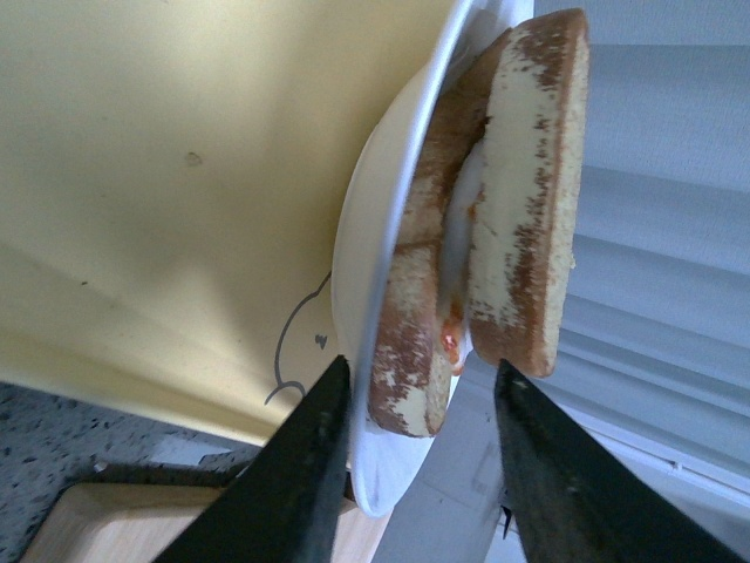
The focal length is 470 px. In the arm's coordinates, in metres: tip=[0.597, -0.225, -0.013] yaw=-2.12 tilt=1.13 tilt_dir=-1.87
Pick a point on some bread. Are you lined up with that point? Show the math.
Bread: pixel (522, 239)
Where the gripper would land if lowered straight down: (414, 371)
Offset right in the picture ≈ 0.014 m
Offset up in the picture ≈ 0.029 m
Picture right, in the arm's axes = (cos(yaw), sin(yaw)) = (cos(-2.12), sin(-2.12)) = (-0.522, -0.853)
Picture up, in the arm's axes = (-sin(yaw), cos(yaw)) = (0.853, -0.522)
Move = offset right × picture right + offset up × picture up = 0.014 × (-0.522, -0.853) + 0.029 × (0.853, -0.522) = (0.017, -0.027) m
New position = tip + move = (0.597, -0.225) + (0.017, -0.027) = (0.614, -0.252) m
Distance to move = √(0.017² + (-0.027)²) = 0.032 m
Lined up (within 0.02 m)? 0.032 ≥ 0.02, so no
